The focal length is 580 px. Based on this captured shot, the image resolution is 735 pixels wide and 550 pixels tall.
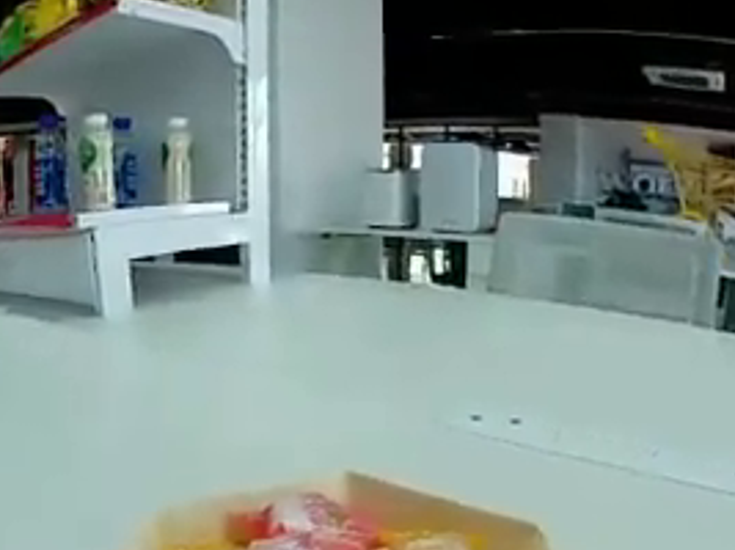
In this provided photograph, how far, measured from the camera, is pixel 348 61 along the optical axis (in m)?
3.233

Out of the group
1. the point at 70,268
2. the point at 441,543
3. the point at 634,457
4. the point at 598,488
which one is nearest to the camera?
the point at 441,543

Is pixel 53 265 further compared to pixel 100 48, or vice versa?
pixel 100 48

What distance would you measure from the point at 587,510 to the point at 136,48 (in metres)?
1.082

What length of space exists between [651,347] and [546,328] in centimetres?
15.7

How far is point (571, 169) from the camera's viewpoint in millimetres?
6430

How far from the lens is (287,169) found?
280.9cm

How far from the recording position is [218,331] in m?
0.768

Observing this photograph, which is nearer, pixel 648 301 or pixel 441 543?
pixel 441 543

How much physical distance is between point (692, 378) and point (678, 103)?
640.4 cm

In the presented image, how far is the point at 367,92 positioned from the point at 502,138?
3426 mm

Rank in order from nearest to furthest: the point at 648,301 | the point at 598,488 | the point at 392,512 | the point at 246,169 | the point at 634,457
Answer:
1. the point at 392,512
2. the point at 598,488
3. the point at 634,457
4. the point at 648,301
5. the point at 246,169

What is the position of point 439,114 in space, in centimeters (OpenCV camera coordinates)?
(78.4, -176.6, 611.4)

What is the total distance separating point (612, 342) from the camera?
75.2cm

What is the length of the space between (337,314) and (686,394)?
20.04 inches

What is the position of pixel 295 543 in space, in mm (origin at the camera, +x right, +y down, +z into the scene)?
(-26, 101, 201)

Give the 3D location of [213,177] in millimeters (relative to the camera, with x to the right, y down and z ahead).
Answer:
(-300, -202, 1118)

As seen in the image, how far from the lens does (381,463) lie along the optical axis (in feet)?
1.263

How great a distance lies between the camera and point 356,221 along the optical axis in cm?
323.6

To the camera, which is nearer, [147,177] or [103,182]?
[103,182]

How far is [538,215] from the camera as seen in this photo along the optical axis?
42.76 inches

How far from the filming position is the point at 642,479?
0.360 metres

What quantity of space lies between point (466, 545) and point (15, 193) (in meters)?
1.357
